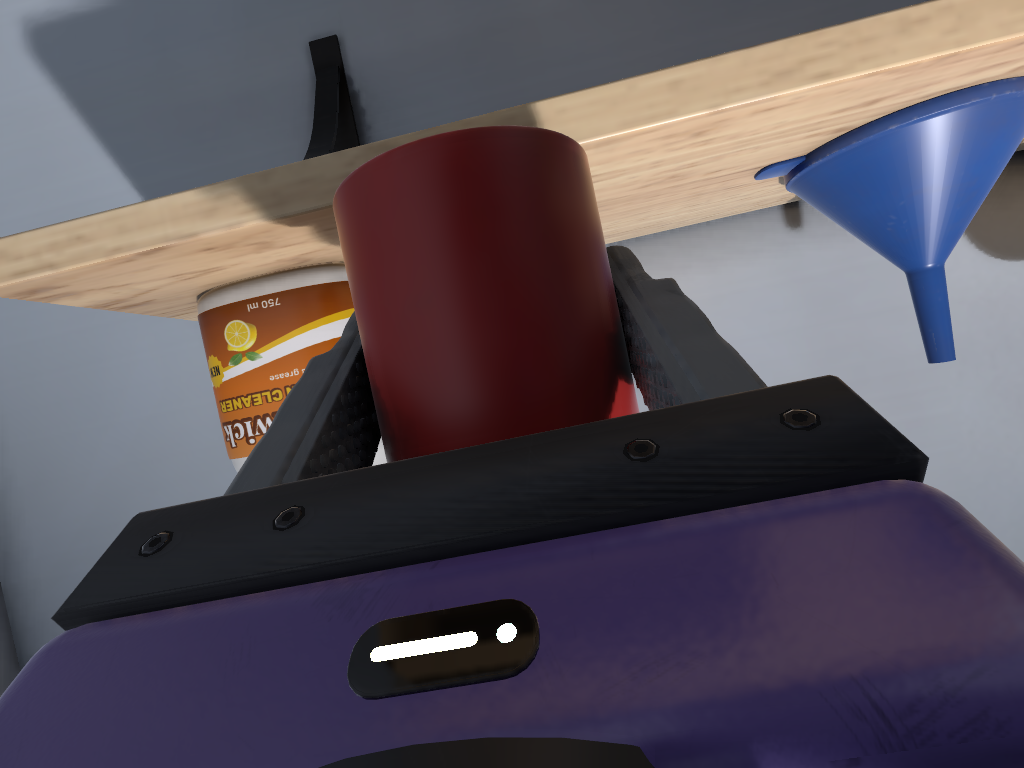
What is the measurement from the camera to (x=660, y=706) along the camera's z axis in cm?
4.2

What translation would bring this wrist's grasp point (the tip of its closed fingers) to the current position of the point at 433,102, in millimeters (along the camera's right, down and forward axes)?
(-57, -196, 225)

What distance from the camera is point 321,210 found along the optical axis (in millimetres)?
217

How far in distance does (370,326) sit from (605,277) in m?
0.061

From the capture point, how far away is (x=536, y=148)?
120mm

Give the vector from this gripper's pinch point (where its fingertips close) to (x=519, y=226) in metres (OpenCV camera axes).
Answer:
(0.007, -0.008, -0.067)

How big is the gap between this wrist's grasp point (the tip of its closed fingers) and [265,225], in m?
0.114

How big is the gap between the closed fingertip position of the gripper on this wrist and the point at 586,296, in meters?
0.064

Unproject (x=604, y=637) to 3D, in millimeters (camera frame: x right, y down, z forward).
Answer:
(9, 23, 48)

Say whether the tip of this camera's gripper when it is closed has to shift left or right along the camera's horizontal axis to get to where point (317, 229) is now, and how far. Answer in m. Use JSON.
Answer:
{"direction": "left", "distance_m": 0.084}

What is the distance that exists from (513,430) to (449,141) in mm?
66

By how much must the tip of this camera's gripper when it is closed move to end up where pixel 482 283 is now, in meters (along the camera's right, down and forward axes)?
(-0.001, 0.005, -0.068)

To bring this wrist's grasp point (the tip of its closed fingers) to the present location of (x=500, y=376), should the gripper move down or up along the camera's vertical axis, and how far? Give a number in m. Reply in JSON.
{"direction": "down", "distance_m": 0.026}

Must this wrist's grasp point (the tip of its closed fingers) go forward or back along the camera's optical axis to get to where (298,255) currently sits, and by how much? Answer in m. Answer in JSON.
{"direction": "forward", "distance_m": 0.088}

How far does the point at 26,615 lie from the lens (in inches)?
18.00

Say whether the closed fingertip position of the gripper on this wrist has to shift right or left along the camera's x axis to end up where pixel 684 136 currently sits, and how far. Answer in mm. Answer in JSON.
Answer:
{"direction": "right", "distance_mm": 79}

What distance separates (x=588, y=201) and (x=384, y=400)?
73 mm

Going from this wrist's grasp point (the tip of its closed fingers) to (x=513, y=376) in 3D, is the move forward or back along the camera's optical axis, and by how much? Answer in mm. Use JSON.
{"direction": "back", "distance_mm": 68}

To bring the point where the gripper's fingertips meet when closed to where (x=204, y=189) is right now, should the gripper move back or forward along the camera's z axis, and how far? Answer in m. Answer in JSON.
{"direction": "forward", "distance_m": 0.036}

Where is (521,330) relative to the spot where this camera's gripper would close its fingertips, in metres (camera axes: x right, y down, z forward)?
(0.008, 0.016, -0.068)
